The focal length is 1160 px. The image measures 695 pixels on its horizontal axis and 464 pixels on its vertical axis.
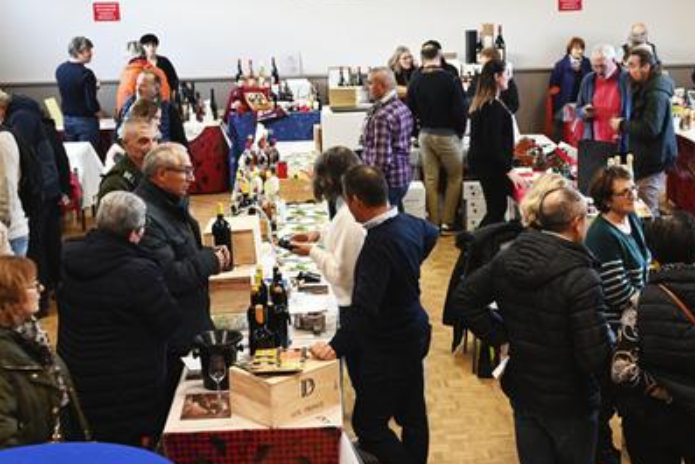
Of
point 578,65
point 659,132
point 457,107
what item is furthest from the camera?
point 578,65

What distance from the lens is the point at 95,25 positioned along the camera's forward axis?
13.4 metres

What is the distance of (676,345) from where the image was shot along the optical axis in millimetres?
3562

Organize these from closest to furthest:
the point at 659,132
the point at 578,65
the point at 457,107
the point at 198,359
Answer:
the point at 198,359
the point at 659,132
the point at 457,107
the point at 578,65

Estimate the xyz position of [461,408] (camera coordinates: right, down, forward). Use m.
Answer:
(0.58, 0.91, 5.88)

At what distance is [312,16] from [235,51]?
0.98 meters

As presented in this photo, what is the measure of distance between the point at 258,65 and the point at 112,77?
1.66 metres

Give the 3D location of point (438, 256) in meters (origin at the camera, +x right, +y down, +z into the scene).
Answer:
(0.70, 0.19, 8.88)

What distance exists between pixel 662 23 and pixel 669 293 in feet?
35.2

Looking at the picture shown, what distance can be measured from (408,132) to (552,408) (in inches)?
174

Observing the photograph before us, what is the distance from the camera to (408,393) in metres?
4.50

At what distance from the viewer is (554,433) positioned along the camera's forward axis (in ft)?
12.8

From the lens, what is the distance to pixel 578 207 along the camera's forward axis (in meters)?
3.76

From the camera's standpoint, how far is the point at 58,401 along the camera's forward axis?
3.63 m

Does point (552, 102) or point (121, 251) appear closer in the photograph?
point (121, 251)

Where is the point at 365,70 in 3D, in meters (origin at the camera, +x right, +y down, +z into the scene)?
(0.20, -1.75, 12.66)

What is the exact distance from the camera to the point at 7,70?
533 inches

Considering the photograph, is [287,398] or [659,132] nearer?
[287,398]

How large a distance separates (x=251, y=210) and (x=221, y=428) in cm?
218

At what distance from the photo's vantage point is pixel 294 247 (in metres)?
5.08

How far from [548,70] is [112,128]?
16.9 ft

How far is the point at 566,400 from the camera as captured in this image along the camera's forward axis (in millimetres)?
3805

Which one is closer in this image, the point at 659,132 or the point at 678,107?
the point at 659,132
